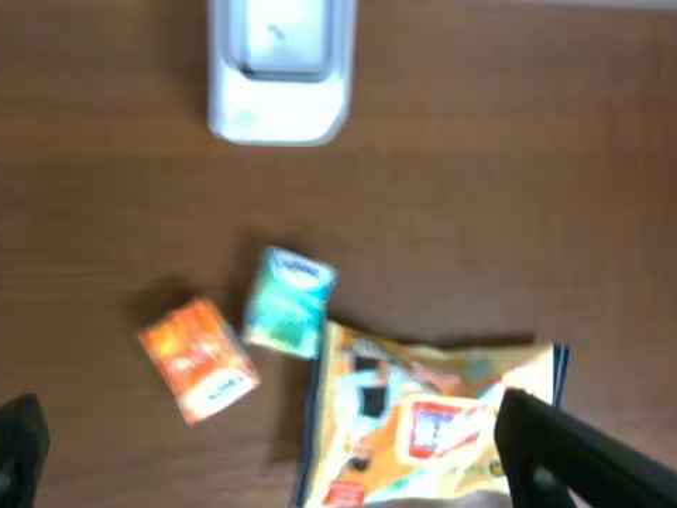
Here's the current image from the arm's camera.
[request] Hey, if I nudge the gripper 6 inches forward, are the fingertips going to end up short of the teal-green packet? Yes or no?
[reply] yes
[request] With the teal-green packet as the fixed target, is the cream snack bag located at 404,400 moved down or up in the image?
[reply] up
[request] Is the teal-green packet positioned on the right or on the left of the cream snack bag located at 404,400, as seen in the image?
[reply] left
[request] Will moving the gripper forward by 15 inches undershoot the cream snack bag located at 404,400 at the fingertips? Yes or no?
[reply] no
